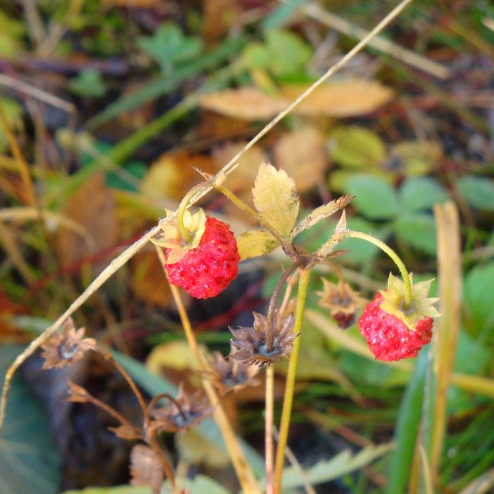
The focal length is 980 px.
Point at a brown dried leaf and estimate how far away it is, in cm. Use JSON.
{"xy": [340, 98], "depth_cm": 30.4}
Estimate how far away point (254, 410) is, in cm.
26.4
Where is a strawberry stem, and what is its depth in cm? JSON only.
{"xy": [382, 248], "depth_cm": 13.9}
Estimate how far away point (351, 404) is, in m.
0.27
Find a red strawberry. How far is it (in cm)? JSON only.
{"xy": [398, 321], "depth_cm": 14.7}
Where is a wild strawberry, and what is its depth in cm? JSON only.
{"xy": [200, 255], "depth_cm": 14.4}
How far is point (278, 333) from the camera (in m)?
0.15
